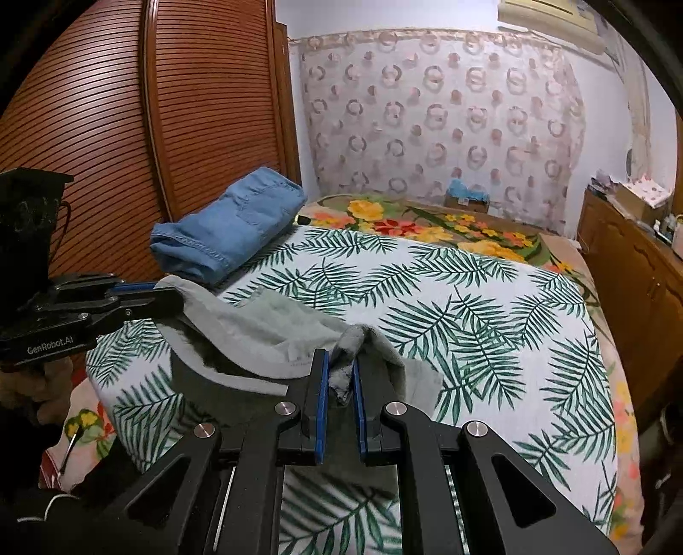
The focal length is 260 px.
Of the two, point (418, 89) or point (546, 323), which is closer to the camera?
point (546, 323)

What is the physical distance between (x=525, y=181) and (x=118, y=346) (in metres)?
2.26

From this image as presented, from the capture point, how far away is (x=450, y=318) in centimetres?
28.9

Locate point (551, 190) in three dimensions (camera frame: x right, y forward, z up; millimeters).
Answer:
(1575, 1395, 756)

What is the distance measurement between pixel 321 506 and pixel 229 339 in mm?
135

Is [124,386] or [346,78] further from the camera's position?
[346,78]

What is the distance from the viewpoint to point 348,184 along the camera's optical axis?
7.202ft

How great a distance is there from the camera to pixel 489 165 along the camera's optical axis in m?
1.58

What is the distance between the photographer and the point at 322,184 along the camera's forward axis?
2307 mm

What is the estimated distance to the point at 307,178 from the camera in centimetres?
224.5

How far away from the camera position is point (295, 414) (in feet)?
0.25

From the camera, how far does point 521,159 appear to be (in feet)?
4.66

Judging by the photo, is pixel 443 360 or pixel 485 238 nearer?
pixel 443 360

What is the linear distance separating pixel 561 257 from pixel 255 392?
1.33 m

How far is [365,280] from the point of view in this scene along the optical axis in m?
0.36

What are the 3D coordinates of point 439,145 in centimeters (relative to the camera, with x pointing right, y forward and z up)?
(75.3, 168.0, 110.0)

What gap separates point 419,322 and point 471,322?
0.206 ft
